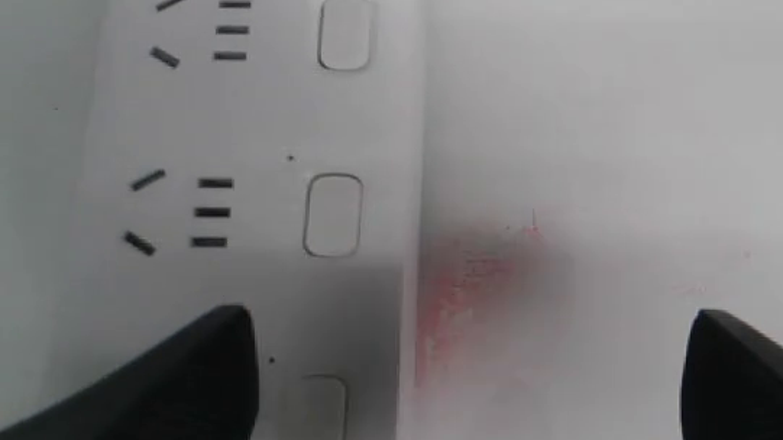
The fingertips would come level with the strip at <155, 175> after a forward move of 4.5 cm.
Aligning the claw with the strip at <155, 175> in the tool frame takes 6.6 cm to the left and 2.4 cm up.
